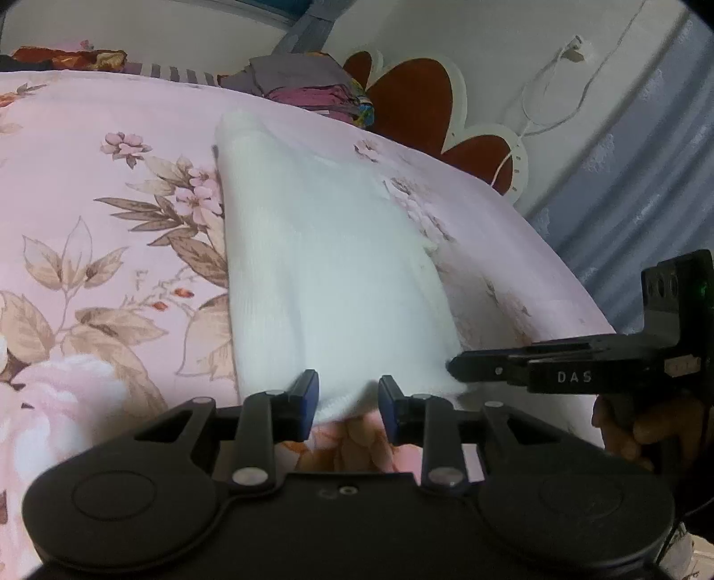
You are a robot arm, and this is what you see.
The segment joining the white knit garment near (330, 268) and the pink floral bedsheet near (112, 214) has a length of 15.2 centimeters.
The estimated depth of the white knit garment near (330, 268) from the camera is 21.5 centimeters.
In camera coordinates, the pink floral bedsheet near (112, 214) has a depth of 16.8 centimeters.
Measured from the camera, pixel (550, 397) is 30.8 centimeters away.
How much farther pixel (226, 110) is than pixel (154, 349) from the camera: 23.1 centimeters.
Seen from the camera, pixel (205, 265) lies at a depth of 18.6 centimeters.
In terms of distance to the camera, between pixel (149, 244) and pixel (345, 115) the larger belongs to pixel (345, 115).
The segment joining pixel (154, 349) and pixel (496, 269) has a length of 46.7 centimeters.
